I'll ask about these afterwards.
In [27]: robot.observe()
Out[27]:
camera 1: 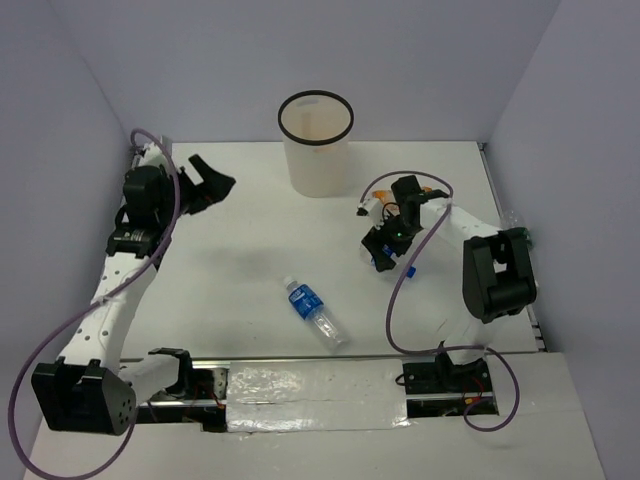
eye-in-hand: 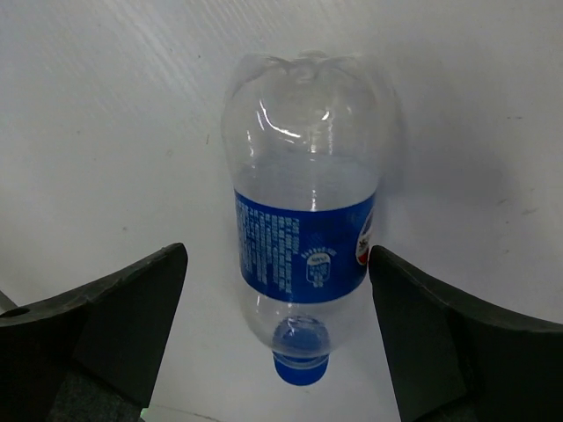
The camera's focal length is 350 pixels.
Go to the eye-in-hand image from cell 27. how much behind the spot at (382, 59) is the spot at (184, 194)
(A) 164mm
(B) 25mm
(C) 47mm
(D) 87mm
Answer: C
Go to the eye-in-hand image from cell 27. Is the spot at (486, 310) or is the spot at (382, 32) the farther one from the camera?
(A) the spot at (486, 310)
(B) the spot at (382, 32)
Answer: B
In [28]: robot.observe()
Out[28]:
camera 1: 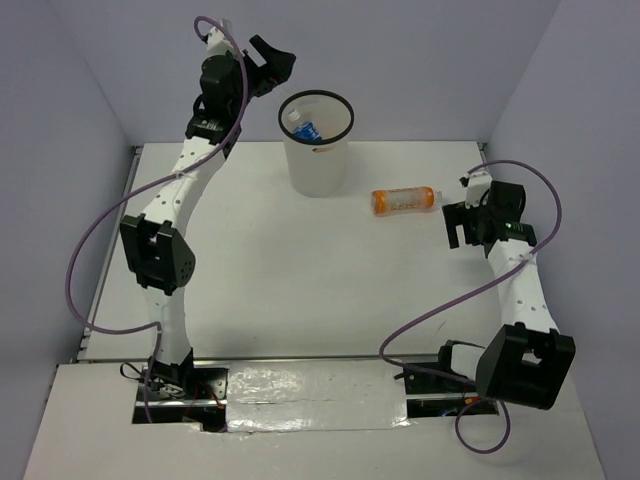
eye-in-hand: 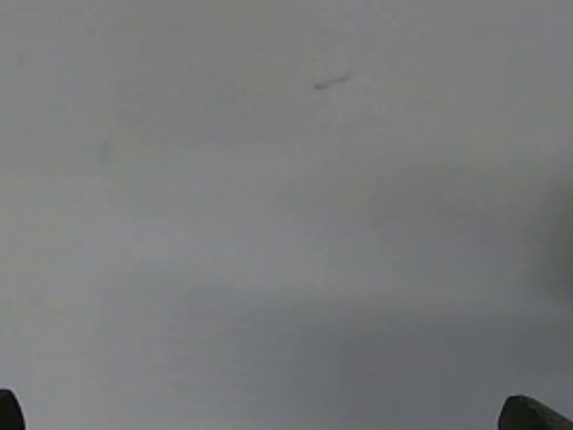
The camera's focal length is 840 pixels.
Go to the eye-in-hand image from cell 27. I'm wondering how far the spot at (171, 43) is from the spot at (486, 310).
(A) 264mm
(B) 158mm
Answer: B
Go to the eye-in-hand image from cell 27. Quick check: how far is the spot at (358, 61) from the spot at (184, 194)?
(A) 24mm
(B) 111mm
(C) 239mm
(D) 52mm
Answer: B
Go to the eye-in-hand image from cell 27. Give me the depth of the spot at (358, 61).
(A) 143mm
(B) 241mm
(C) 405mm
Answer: A
